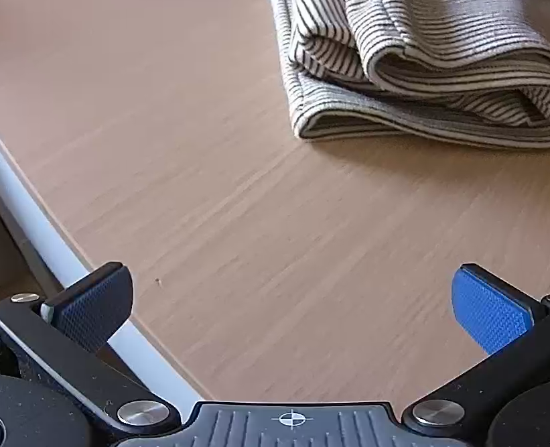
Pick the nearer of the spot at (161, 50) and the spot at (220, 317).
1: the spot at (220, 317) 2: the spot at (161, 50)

1

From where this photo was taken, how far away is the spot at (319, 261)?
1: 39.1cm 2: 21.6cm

2

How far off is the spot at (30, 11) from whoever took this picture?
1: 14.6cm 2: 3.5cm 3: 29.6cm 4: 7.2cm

3

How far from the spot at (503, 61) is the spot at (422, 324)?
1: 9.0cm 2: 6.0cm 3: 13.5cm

3

